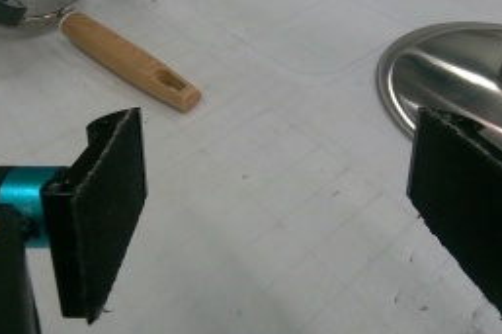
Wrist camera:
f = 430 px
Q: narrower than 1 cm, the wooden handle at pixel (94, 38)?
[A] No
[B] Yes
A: A
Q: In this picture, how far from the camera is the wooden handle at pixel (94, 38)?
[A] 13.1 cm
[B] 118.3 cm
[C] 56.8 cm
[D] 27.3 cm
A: D
